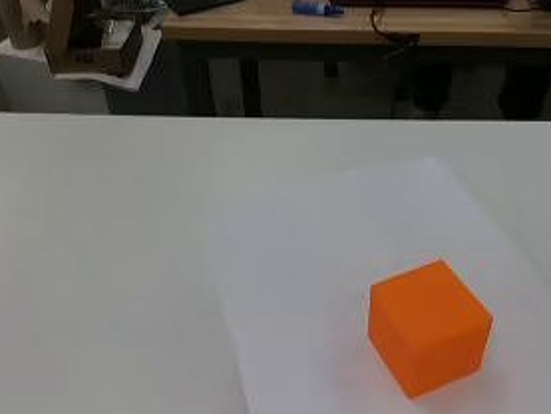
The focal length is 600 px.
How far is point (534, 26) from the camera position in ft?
3.821

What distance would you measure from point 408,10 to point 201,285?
896mm

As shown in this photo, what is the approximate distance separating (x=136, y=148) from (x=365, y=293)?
0.428m

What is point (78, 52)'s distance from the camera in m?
1.532

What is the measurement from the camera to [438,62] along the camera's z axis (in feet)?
4.011

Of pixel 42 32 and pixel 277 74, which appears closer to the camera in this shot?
pixel 42 32

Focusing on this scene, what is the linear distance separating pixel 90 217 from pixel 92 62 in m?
1.007

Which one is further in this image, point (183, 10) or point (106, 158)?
point (183, 10)

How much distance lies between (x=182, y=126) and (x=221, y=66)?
1883 mm

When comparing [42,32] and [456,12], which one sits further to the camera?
[42,32]

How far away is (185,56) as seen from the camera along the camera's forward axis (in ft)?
4.349

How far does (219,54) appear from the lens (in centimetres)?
130.1

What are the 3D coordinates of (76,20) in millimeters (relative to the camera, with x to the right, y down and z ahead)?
(-501, -469, 1520)

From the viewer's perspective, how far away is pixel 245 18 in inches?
49.93

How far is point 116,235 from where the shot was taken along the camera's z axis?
628 millimetres

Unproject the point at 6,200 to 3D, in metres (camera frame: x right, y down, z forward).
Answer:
(-0.304, -0.008, 0.683)

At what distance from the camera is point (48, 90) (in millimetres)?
1730
